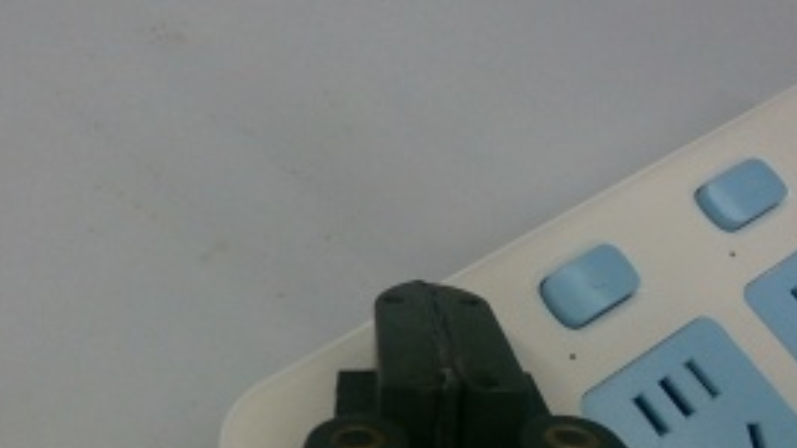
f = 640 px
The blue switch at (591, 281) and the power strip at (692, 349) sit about 2.2 cm from each other.
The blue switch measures 1.1 cm across.
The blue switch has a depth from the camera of 12.0 cm.
